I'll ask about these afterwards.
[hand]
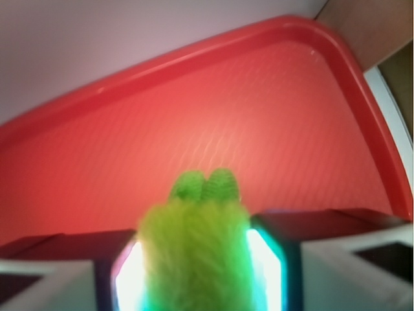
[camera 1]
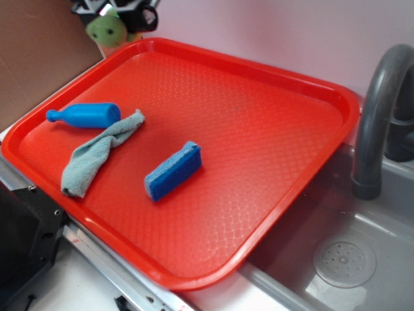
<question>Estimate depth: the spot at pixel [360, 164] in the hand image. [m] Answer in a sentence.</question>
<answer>Relative to the camera, the spot at pixel [360, 164] in the hand image sits at a depth of 0.188 meters.</answer>
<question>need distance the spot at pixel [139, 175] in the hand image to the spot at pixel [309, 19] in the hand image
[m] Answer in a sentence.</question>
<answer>A straight line from the spot at pixel [139, 175] in the hand image to the spot at pixel [309, 19] in the hand image would be 0.217 meters long.</answer>
